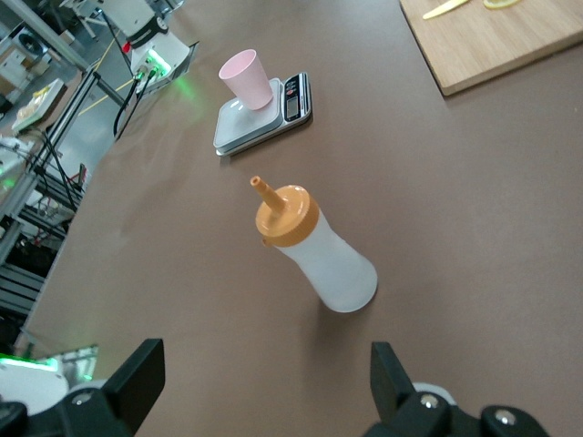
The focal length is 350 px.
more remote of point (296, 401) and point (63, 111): point (63, 111)
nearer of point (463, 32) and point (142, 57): point (463, 32)
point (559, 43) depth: 43.9 cm
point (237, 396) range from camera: 39.7 cm
